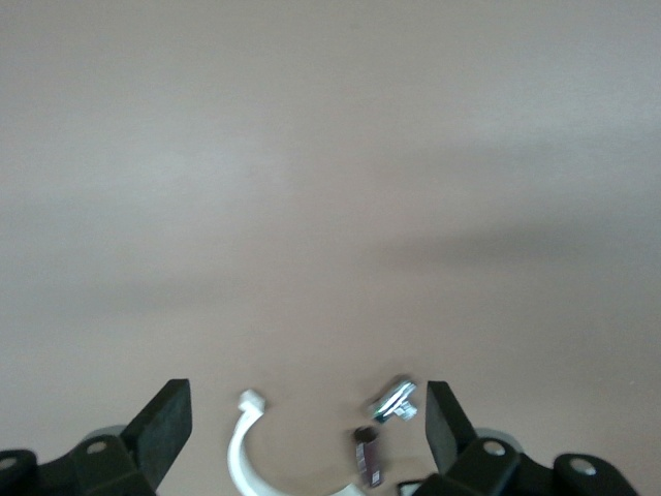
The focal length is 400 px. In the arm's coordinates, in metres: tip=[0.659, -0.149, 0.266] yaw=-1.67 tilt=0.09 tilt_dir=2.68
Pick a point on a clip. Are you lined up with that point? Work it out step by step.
Clip: pixel (242, 455)
Where the gripper would land: (332, 265)
Gap right in the picture ≈ -0.114 m
Gap up in the picture ≈ -0.232 m
Picture right, in the arm's axes = (cos(yaw), sin(yaw)) = (cos(-1.67), sin(-1.67)) = (-0.099, -0.995)
Picture up, in the arm's axes = (-sin(yaw), cos(yaw)) = (0.995, -0.099)
Move = gap right × picture right + gap up × picture up = -0.114 × (-0.099, -0.995) + (-0.232) × (0.995, -0.099) = (-0.220, 0.136) m
New position = tip + move = (0.659, -0.149) + (-0.220, 0.136) = (0.439, -0.013) m
Length of the move = √((-0.220)² + 0.136²) = 0.259 m
Lined up (within 0.02 m)? 0.259 ≥ 0.02, so no
